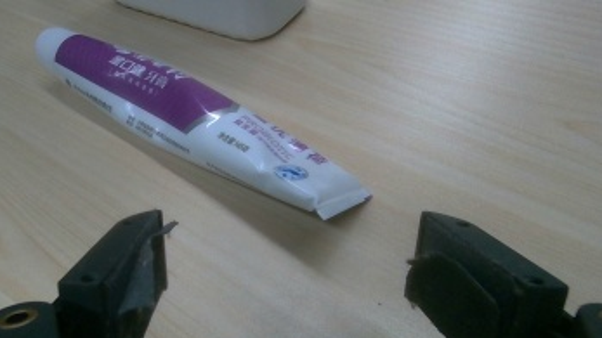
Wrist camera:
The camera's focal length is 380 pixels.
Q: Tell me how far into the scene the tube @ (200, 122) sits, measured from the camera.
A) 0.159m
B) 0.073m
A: A) 0.159m
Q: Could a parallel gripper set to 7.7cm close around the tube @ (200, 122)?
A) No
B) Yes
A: B) Yes
